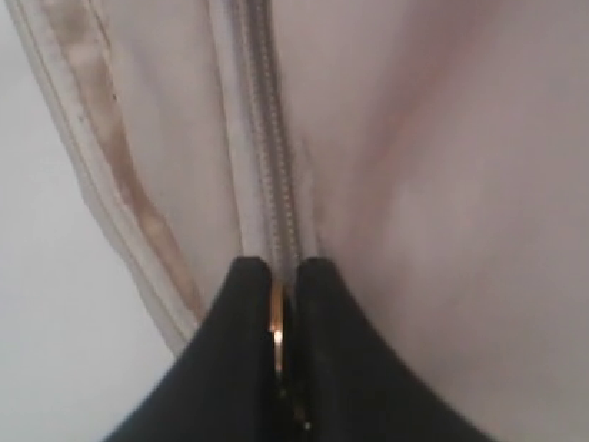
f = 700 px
pixel (x=25, y=216) range from camera (inches) ... 11.6
depth of pixel (x=2, y=283) (inches) ... 11.7
range to pixel (x=103, y=301) (inches) ... 11.7
depth reading for pixel (x=30, y=216) (inches) ... 11.6
